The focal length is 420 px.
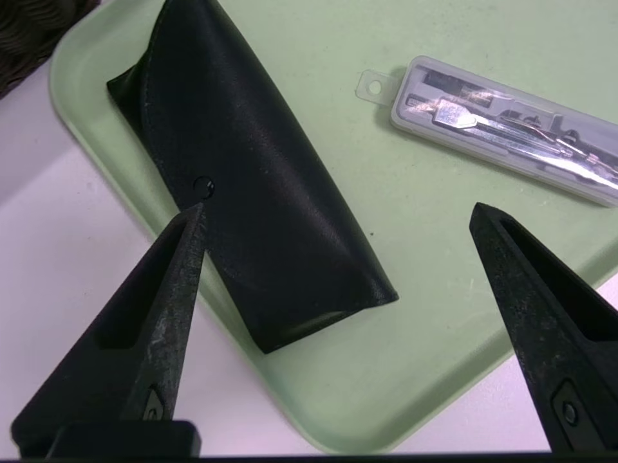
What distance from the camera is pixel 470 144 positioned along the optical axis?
204 millimetres

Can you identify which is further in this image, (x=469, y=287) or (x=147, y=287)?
(x=469, y=287)

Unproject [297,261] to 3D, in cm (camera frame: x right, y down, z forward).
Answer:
(-0.5, 1.3, 17.9)

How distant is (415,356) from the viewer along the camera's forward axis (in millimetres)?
212

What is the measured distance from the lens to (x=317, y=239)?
0.177 m

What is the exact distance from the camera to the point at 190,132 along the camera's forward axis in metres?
0.186

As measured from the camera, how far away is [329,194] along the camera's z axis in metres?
0.177

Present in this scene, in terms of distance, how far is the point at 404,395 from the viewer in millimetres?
212

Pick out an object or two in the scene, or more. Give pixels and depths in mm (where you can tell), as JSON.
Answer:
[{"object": "clear case", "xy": [524, 137]}, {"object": "black pouch", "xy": [257, 193], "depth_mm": 181}]

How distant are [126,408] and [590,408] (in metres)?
0.077

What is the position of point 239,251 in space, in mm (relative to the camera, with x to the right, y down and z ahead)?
(-31, 9, 184)

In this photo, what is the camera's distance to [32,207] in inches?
8.73

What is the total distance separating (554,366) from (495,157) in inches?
5.70

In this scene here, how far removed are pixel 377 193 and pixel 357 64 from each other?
0.069 meters

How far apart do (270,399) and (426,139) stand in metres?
0.157

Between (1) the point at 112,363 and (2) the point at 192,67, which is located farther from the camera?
(2) the point at 192,67

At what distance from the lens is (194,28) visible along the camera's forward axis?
7.26 inches

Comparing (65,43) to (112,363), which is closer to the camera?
(112,363)
